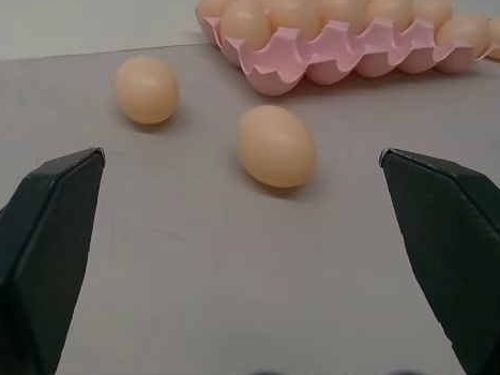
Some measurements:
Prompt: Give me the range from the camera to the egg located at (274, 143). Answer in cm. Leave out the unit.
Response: 21.4

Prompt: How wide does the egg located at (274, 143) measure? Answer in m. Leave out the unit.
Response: 0.040

